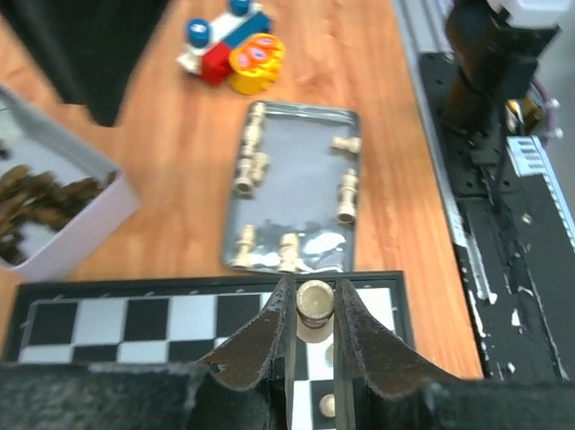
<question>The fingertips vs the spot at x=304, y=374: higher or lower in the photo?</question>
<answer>higher</answer>
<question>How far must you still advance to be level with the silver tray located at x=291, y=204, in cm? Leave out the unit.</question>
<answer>20.1</answer>
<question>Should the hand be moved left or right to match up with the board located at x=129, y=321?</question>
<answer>left</answer>
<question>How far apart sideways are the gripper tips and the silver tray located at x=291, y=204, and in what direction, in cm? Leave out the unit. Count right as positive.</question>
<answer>-2.8</answer>
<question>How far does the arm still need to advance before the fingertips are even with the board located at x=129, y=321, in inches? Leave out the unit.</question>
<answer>2.9</answer>
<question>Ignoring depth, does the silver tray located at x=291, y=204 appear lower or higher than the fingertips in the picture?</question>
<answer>higher</answer>
